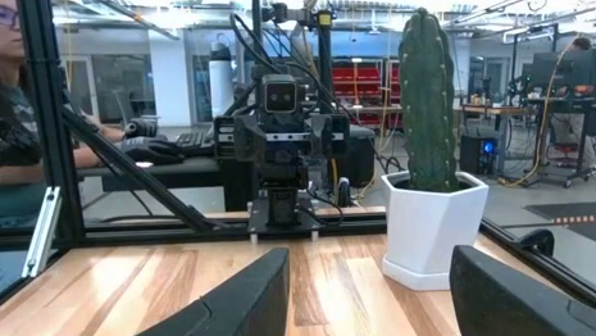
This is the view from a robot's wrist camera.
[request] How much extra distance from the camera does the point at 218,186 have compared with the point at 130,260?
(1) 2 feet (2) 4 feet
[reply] (1) 2 feet
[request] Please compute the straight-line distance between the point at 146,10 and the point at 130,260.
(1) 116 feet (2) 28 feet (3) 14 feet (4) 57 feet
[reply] (3) 14 feet
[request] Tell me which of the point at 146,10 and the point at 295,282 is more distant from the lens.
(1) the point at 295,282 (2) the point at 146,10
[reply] (2) the point at 146,10
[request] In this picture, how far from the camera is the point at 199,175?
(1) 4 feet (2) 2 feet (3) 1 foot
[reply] (1) 4 feet
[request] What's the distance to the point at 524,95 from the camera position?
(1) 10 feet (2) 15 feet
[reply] (2) 15 feet
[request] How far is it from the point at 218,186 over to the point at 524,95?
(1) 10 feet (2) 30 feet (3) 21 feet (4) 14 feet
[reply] (4) 14 feet
